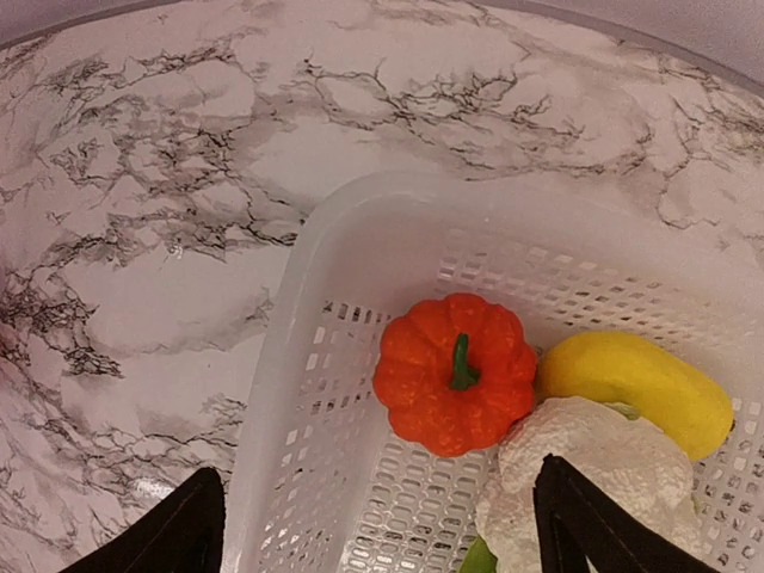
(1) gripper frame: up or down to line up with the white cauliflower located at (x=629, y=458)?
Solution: down
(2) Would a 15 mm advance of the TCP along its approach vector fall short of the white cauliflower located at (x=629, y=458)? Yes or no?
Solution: yes
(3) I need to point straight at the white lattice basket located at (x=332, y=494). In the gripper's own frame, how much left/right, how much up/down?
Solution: 22 mm to the left / 101 mm down
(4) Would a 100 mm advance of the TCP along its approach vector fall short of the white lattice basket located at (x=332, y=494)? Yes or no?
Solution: no
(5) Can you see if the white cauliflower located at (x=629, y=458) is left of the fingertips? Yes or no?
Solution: no
